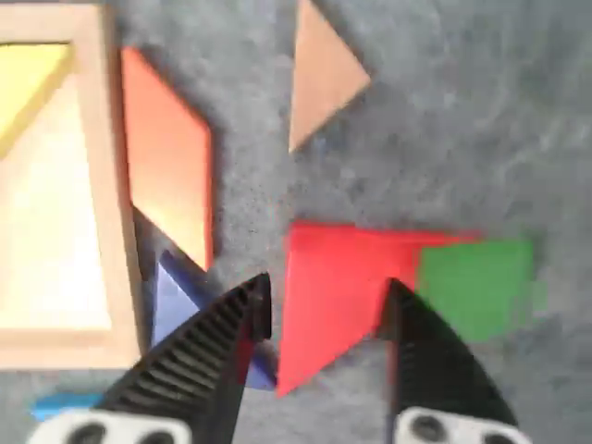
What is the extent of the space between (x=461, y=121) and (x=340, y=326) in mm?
82

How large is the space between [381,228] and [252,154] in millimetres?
53

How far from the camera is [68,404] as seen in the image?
167 millimetres

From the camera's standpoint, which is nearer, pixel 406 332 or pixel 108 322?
pixel 406 332

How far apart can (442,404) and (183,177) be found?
0.101 meters

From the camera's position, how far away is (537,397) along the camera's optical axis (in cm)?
16.3

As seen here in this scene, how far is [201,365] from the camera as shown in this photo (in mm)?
89

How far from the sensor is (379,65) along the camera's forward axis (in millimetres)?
136

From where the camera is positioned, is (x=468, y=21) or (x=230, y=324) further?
(x=468, y=21)

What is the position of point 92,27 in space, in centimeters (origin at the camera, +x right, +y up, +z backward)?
(-6.1, 5.8, -12.9)

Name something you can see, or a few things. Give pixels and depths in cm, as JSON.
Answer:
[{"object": "green square", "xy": [475, 286], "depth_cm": 14.9}, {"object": "purple triangle", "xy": [176, 300], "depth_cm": 14.9}]

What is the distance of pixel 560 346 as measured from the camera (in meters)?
0.157

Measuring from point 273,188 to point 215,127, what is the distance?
0.029m

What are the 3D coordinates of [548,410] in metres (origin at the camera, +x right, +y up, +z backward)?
(0.101, -0.076, -0.165)

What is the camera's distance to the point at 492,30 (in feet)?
0.430

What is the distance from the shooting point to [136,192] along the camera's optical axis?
0.145 metres

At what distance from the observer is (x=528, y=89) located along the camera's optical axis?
5.32 inches

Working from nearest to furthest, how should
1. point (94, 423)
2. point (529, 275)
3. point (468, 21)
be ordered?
point (94, 423)
point (468, 21)
point (529, 275)
